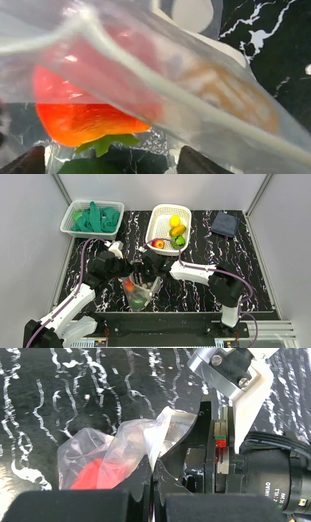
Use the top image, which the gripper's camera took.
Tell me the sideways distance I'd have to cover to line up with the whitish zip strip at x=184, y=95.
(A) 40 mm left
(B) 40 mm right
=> (B)
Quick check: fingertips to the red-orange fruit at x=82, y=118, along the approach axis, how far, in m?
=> 0.015 m
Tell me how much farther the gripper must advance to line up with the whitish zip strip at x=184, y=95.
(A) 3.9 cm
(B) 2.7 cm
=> (B)
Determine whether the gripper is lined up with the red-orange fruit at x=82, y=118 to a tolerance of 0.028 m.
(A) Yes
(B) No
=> (A)
